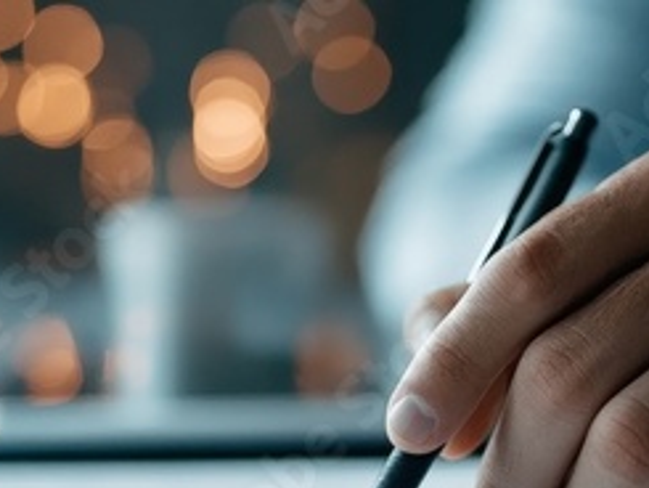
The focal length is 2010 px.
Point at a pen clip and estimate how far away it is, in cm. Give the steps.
Position in the image: (517, 202)
Opposite edges: (472, 282), (562, 123)
Size in pixels = sqrt((562 - 472)**2 + (282 - 123)**2) = 183 px
Real size ~ 4.2 cm
Distance = focal length * real size / size in pixels = 2010 * 4.2 / 183 = 46.1 cm
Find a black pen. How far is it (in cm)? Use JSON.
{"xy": [515, 221], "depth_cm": 47.2}
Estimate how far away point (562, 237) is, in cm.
42.8
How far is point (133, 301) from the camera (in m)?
0.596
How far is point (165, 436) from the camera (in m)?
0.592
